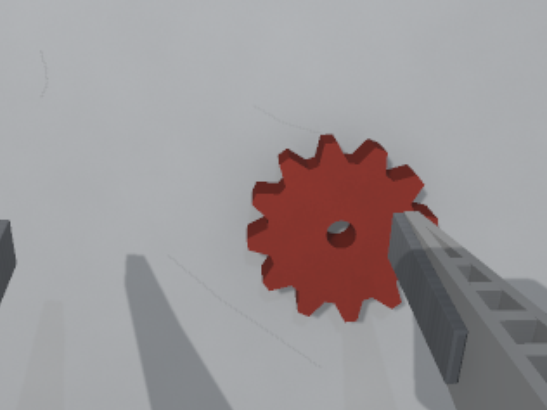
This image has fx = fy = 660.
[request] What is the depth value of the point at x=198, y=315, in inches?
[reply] 8.3in
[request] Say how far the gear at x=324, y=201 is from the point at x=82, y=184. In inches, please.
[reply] 2.9in
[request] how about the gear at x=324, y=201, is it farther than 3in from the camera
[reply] Yes
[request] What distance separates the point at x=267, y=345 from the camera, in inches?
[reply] 8.4in
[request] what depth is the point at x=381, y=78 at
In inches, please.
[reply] 7.5in
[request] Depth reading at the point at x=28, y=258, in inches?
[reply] 8.0in
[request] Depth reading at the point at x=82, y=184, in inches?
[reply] 7.7in
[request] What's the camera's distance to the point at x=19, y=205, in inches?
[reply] 7.8in
